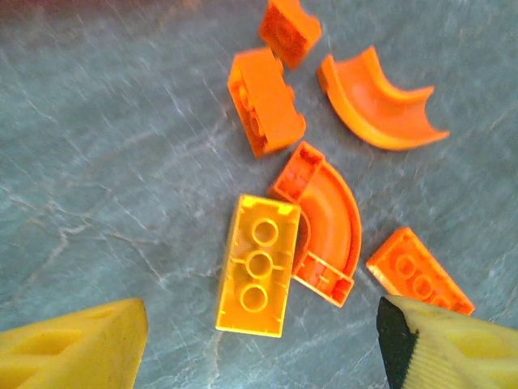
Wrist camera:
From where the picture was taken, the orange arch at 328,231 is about 0.175 metres away.
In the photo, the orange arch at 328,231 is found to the right of the gripper.
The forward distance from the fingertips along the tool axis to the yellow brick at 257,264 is 0.057 metres.
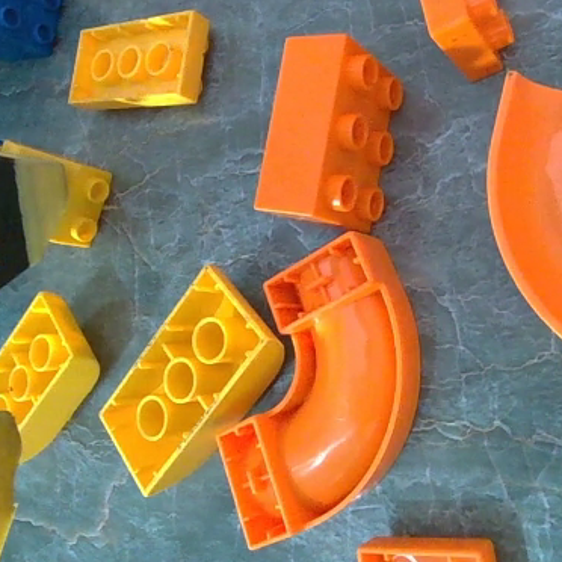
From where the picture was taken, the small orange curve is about 0.157 metres away.
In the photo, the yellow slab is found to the left of the gripper.
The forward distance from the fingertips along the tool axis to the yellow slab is 0.070 metres.
